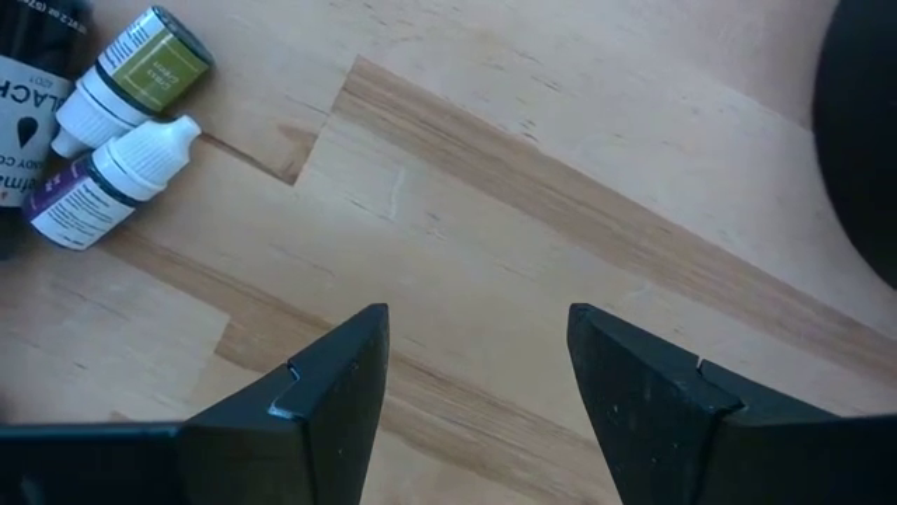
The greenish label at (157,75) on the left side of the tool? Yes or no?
Yes.
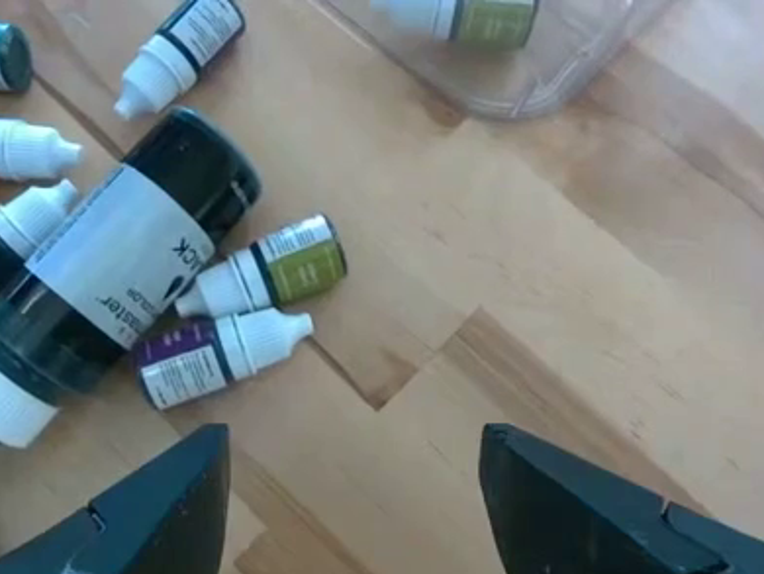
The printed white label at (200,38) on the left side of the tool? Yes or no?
Yes.
